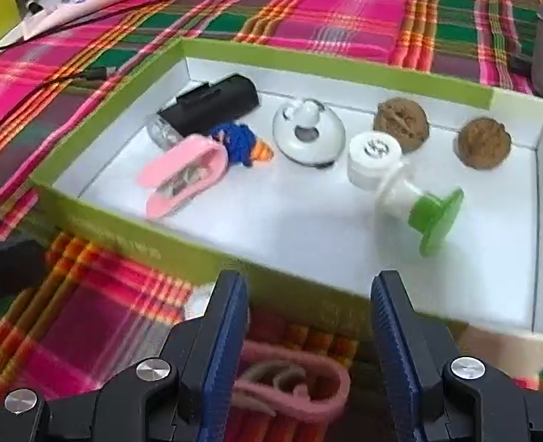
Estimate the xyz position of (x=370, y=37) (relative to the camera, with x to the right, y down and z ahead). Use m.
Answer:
(0.076, -0.141, 0.322)

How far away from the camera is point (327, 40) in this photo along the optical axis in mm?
325

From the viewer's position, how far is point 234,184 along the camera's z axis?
23.2 cm

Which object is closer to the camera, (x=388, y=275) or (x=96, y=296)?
(x=388, y=275)

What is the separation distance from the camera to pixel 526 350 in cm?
13.2

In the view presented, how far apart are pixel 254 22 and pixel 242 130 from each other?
17.4 cm

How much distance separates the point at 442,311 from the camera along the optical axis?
6.84 inches

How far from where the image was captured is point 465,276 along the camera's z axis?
182mm

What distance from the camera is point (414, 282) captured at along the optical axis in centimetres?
18.5

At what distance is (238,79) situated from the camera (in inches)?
10.18

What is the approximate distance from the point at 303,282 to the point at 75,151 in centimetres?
14.5

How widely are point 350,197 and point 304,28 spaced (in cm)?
18.6

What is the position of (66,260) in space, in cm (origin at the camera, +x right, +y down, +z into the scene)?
(-10.3, 2.2, 20.9)

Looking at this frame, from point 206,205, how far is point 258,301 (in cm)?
6.7

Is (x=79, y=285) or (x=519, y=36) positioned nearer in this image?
(x=79, y=285)

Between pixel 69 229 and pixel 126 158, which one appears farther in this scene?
pixel 126 158

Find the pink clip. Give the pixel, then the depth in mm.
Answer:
(293,386), 154 mm

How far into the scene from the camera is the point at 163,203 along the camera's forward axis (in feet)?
0.711
